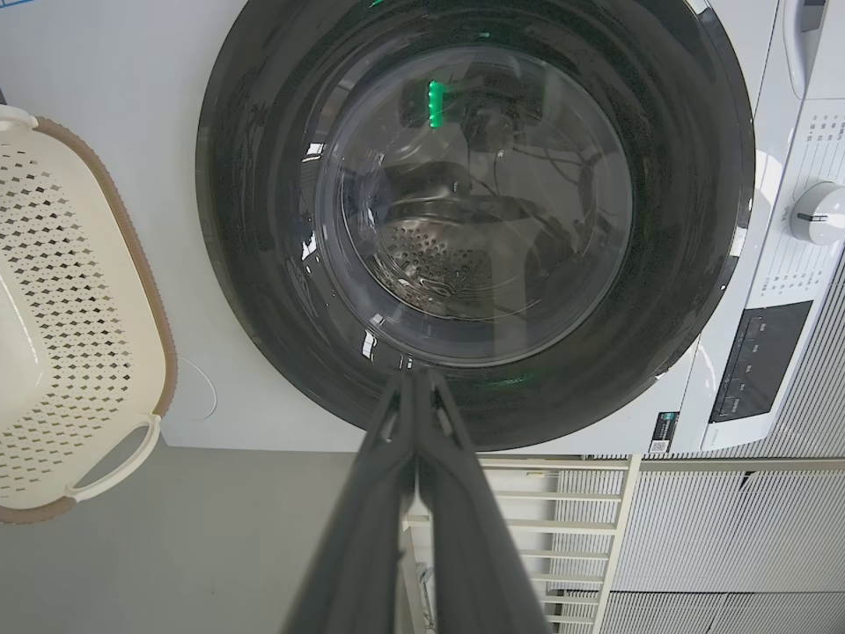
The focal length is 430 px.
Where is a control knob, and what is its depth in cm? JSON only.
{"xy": [822, 210], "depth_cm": 32.7}
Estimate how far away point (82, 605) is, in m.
0.443
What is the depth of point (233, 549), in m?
0.736
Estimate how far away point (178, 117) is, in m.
0.361
